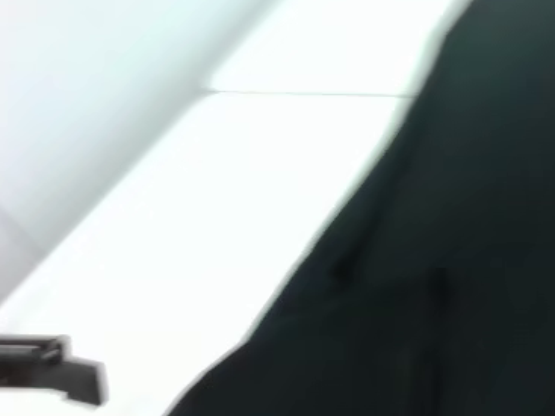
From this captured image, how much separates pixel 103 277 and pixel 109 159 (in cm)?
19.3

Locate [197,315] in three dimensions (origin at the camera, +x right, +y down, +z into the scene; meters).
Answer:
(-0.050, 0.068, 0.586)

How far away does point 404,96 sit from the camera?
624mm

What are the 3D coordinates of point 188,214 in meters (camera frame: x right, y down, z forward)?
(-0.067, 0.004, 0.695)

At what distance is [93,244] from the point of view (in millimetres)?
759

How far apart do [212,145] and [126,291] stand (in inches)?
5.98

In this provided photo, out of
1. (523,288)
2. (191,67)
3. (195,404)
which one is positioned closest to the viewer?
(523,288)

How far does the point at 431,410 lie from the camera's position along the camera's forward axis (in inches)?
16.24

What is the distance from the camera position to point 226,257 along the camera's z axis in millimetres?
616

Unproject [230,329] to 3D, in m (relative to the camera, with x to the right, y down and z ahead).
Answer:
(-0.028, 0.072, 0.553)

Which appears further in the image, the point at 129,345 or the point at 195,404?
the point at 129,345

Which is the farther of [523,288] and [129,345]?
[129,345]

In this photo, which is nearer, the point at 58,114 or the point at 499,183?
the point at 499,183

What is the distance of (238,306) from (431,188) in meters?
0.139

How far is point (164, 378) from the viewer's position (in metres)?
0.559

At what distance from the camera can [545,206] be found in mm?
460

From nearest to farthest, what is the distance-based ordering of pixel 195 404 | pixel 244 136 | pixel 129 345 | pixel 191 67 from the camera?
pixel 195 404 < pixel 129 345 < pixel 244 136 < pixel 191 67

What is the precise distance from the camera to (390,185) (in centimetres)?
55.5

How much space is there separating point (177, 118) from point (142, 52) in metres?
0.073

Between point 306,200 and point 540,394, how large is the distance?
10.00 inches

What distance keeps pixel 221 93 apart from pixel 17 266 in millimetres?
241

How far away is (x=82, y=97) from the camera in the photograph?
842 millimetres

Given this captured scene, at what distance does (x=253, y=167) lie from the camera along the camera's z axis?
68.5 centimetres
